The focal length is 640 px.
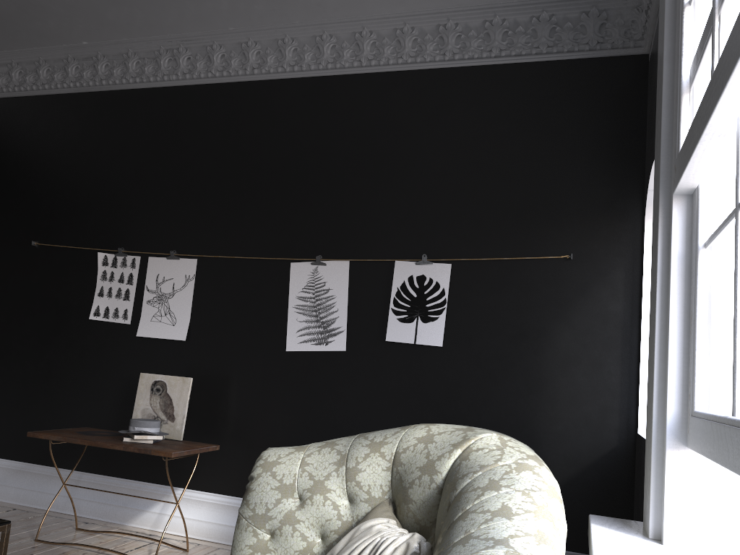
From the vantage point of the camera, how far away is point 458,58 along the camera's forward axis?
458 cm

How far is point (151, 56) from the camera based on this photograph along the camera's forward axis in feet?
17.7

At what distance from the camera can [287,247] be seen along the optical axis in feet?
15.8

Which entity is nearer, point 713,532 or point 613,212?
point 713,532

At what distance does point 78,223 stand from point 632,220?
14.3 feet

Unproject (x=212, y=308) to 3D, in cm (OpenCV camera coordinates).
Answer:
(-121, 14, 493)

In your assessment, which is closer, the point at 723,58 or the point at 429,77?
the point at 723,58

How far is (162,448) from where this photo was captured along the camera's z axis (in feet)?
13.4

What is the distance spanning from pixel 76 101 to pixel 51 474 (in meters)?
3.18

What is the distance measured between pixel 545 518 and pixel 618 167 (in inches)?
122

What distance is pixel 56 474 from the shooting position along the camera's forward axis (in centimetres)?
513

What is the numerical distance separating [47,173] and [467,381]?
4.10 m

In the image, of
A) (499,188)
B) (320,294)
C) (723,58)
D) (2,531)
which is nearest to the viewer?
(723,58)

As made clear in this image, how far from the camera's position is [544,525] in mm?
1591

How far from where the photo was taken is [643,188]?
4088 mm

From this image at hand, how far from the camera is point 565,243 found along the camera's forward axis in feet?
13.7

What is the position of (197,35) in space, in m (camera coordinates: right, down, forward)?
(-1.40, -2.08, 5.21)

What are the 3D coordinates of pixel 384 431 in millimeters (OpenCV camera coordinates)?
(58, 578, 2632)

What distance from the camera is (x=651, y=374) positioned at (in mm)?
1935

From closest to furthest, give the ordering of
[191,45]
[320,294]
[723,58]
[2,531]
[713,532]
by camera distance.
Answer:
[723,58] < [713,532] < [2,531] < [320,294] < [191,45]

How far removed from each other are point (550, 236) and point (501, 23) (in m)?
1.55

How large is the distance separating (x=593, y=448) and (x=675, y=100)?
103 inches
